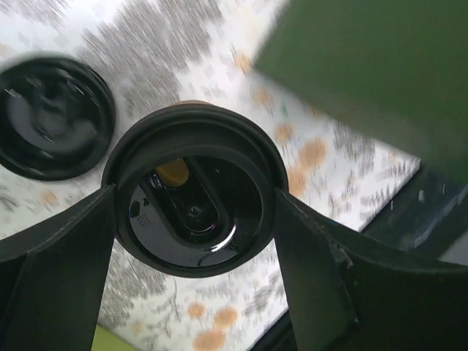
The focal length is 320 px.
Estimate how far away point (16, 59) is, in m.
0.242
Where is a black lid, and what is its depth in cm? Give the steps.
Pixel: (48, 112)
Edges: (46, 58), (46, 180)
Size in pixels = 180 − 58 = 122 px
True size ≈ 9.0 cm
Distance = focal length × true size ÷ size in pixels = 320 × 9.0 ÷ 122 = 23.6 cm
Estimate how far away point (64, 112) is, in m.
0.229
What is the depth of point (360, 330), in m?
0.069
